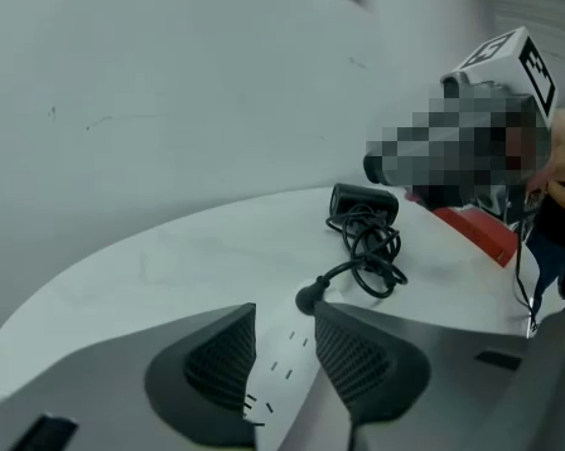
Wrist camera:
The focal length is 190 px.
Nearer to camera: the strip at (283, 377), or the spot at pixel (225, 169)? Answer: strip at (283, 377)
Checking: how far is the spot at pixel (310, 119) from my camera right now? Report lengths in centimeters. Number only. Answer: 37
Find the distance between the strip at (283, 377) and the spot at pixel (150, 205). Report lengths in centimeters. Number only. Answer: 33
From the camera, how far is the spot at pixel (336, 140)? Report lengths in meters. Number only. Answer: 0.44
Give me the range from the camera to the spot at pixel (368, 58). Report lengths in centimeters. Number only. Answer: 35
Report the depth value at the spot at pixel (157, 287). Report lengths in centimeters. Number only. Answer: 20
